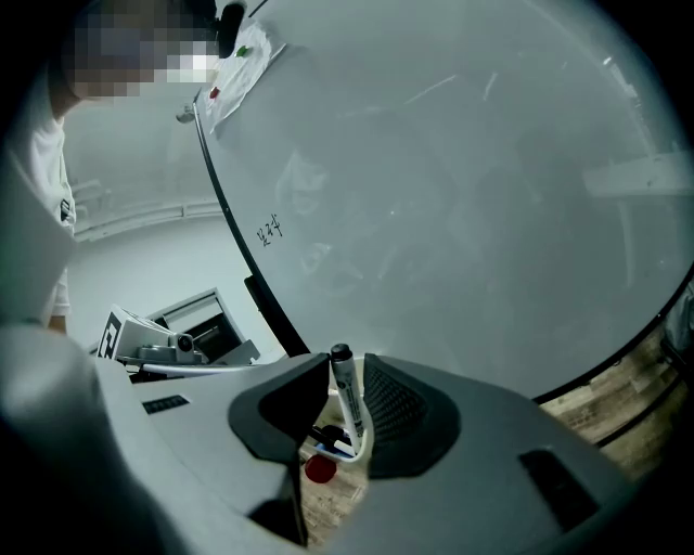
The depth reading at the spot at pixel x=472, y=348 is 12.1 centimetres.
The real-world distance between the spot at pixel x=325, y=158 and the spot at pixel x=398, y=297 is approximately 14.3 centimetres.
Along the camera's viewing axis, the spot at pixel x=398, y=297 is 14.1 centimetres out.
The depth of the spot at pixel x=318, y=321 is 19.9 centimetres.
